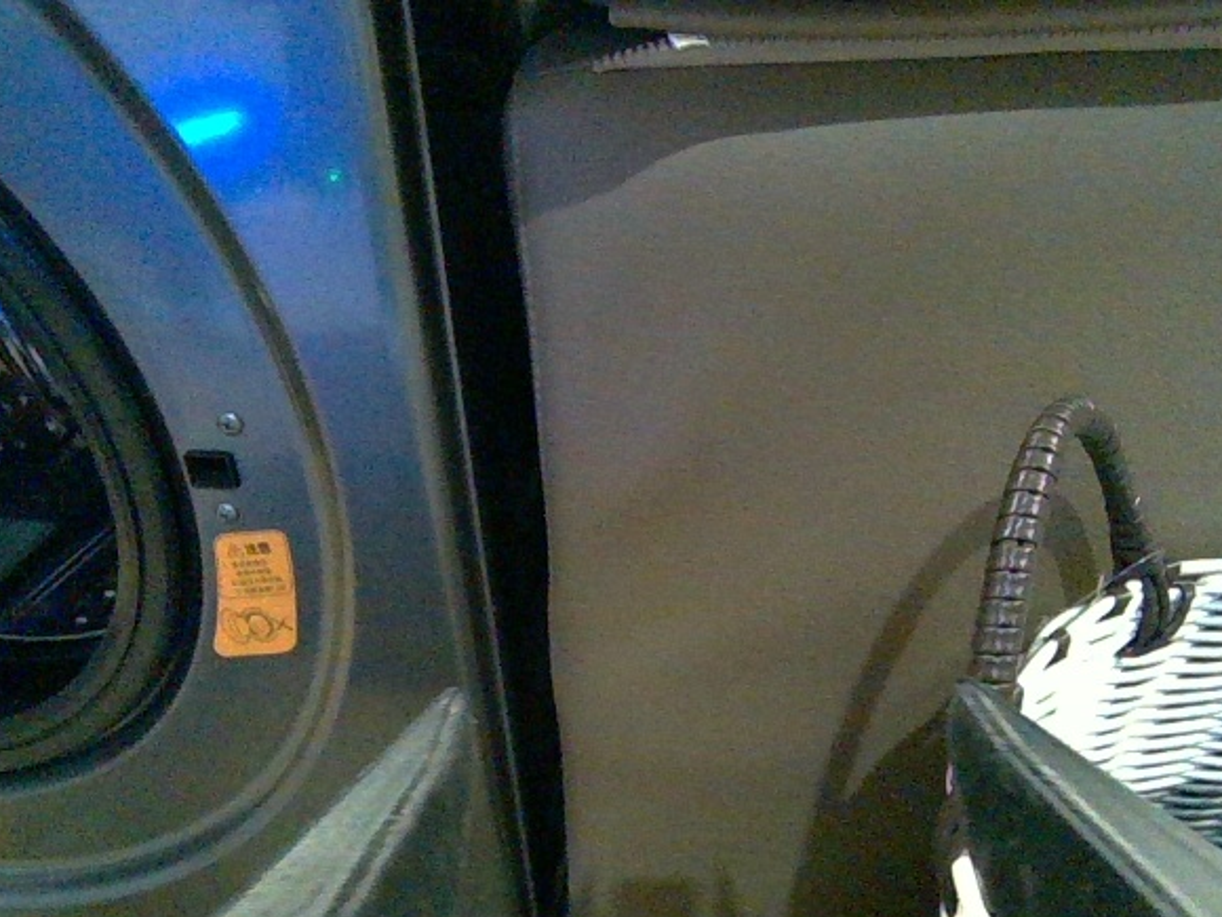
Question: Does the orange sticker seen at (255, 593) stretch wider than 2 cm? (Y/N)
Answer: Y

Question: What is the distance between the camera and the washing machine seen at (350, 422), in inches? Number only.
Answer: 11.2

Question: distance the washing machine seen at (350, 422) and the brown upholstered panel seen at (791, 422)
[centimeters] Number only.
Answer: 14.9

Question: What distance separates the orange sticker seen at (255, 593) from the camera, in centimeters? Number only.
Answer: 32.2

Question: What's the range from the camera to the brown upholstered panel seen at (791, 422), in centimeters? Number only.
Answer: 28.5

